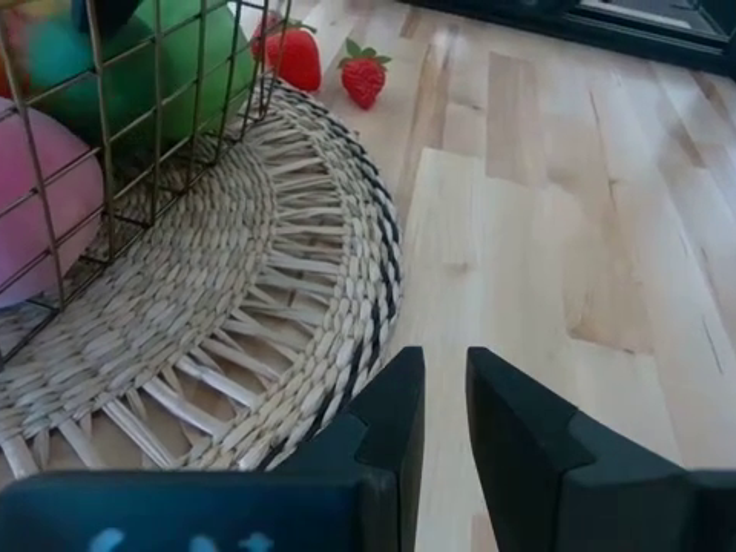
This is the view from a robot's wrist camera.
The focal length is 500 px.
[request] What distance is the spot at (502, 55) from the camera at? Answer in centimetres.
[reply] 46.7 cm
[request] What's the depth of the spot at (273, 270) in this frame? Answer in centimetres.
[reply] 23.3 cm
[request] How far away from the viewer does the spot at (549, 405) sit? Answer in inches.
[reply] 2.9 in
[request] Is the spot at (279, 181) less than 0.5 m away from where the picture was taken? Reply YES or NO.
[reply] YES
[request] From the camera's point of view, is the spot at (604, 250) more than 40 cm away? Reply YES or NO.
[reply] NO
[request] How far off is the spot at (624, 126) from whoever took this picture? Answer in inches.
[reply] 15.8 in
